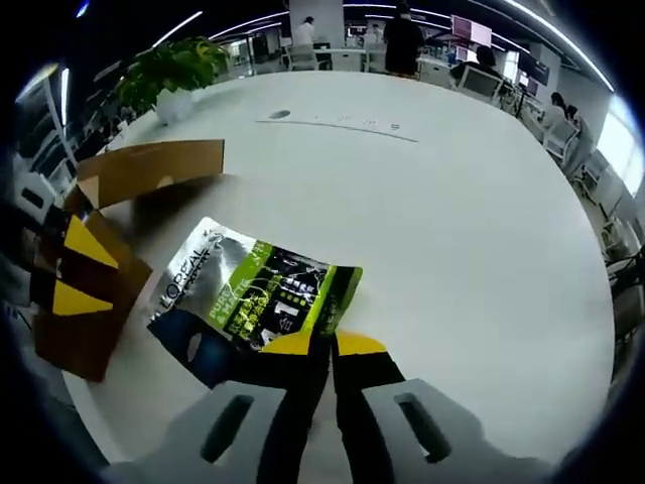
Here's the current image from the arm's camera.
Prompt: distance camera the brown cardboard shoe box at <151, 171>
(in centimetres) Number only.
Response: 13.1

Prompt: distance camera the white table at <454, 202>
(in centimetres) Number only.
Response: 18.8

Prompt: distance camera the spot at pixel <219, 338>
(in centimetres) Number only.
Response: 12.2

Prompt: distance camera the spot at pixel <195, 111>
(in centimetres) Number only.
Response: 51.1

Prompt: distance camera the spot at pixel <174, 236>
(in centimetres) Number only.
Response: 18.4

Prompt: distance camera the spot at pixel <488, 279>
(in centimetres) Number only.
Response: 13.4

